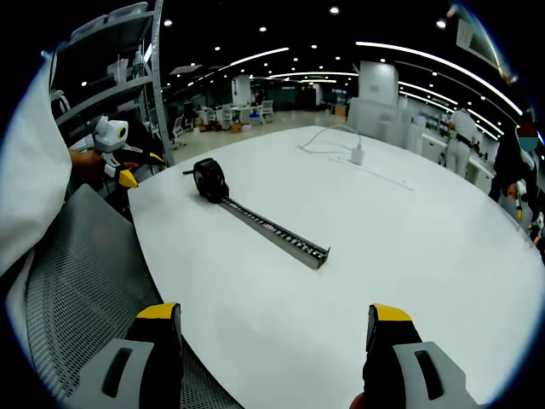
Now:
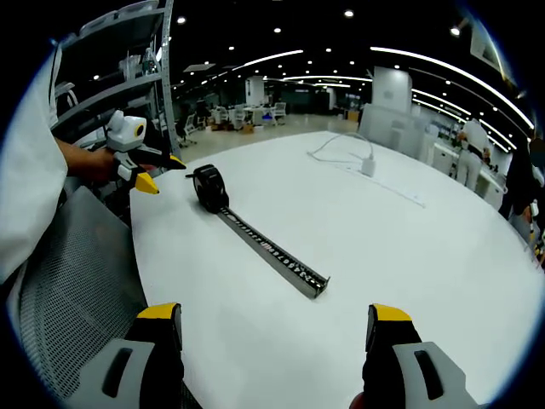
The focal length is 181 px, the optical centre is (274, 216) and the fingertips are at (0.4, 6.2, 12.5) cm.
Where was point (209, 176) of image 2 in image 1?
[210, 168]
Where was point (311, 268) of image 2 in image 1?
[312, 242]
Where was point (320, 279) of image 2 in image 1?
[321, 251]
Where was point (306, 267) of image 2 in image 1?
[307, 241]
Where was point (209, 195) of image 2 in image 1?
[209, 187]
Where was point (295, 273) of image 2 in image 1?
[298, 247]
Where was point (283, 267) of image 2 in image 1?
[286, 244]
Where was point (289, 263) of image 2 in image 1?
[292, 239]
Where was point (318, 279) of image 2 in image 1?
[320, 251]
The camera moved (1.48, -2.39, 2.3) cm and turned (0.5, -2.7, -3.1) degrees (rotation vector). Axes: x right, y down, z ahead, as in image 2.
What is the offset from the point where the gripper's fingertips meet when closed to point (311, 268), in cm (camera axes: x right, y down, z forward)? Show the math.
Match in image 1: (312, 242)
Lens distortion: too large to triangulate
Depth by eye ≈ 21.9 cm
Right of the camera ≈ 4.7 cm
Down from the camera ≈ 6.6 cm
Offset = (right, down, depth) − fingertips = (4.7, 6.6, 21.9) − (0.4, 6.2, 12.5) = (4.3, 0.4, 9.4) cm
Would the fingertips close on that exact spot? no
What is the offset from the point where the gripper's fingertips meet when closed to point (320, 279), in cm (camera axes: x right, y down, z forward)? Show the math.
Match in image 1: (321, 251)
Lens distortion: too large to triangulate
Depth by eye ≈ 20.4 cm
Right of the camera ≈ 5.6 cm
Down from the camera ≈ 7.6 cm
Offset = (right, down, depth) − fingertips = (5.6, 7.6, 20.4) − (0.4, 6.2, 12.5) = (5.2, 1.4, 7.9) cm
Would the fingertips close on that exact spot? no
